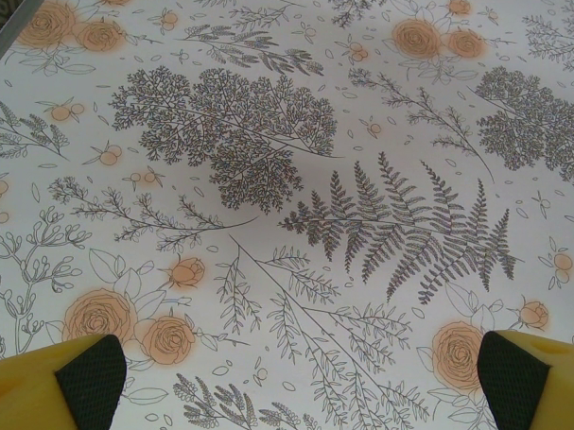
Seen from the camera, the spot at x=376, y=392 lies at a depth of 8 in.
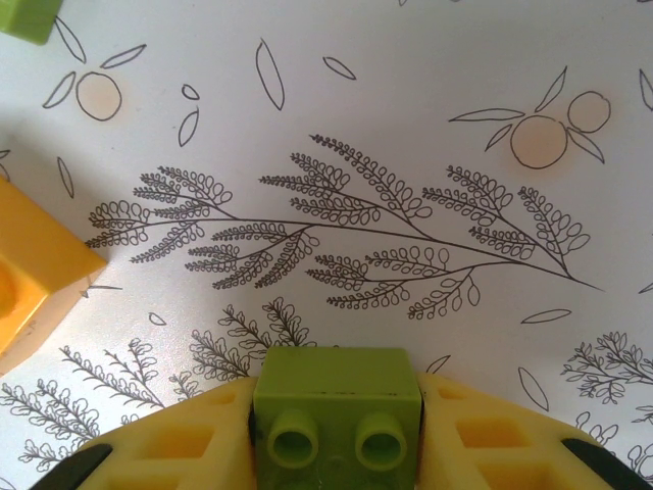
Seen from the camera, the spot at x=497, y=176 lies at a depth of 3 in.
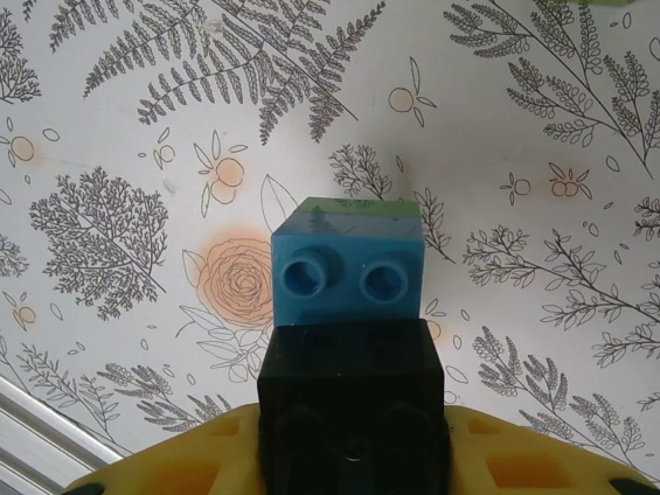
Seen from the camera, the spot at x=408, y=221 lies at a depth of 4 in.
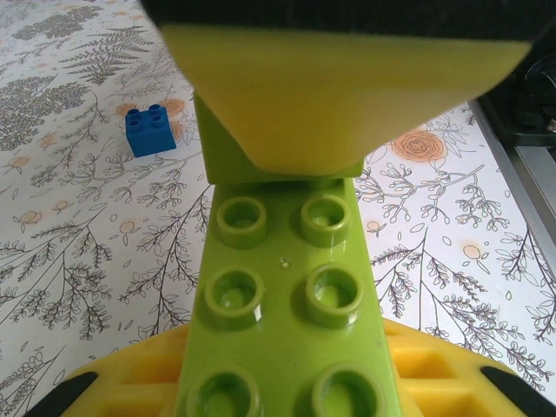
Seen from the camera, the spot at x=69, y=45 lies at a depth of 16 in.
